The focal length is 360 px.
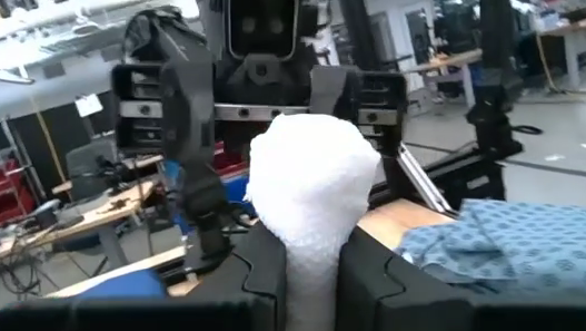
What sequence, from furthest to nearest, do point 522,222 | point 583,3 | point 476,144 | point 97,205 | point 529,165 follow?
point 583,3
point 529,165
point 97,205
point 476,144
point 522,222

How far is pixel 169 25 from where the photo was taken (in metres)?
0.421

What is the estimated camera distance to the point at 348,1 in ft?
2.089

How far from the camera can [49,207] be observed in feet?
6.569

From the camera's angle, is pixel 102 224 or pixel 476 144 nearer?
pixel 476 144

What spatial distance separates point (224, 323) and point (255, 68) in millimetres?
200

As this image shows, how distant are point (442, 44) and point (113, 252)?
4.822 metres

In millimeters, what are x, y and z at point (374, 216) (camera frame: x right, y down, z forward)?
(147, 93, 666)

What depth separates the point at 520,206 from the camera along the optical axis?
386 millimetres

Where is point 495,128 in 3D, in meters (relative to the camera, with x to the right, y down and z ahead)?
(0.417, -0.076, 0.766)

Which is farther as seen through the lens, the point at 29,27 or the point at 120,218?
the point at 29,27

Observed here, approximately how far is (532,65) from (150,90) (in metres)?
5.912

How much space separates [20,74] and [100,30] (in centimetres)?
109.0

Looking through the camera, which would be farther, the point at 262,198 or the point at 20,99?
the point at 20,99

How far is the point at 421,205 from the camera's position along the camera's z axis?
0.658m

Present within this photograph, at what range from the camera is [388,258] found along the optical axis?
0.074 m

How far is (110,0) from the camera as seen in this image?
4.121 m

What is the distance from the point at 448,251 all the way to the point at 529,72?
18.644 feet

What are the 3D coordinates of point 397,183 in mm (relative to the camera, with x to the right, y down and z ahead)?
(199, 34, 702)

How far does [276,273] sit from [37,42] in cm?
527.0

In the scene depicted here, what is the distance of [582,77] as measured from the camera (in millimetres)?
4767

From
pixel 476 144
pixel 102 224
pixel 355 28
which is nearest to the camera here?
pixel 355 28

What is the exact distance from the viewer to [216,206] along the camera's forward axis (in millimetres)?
621
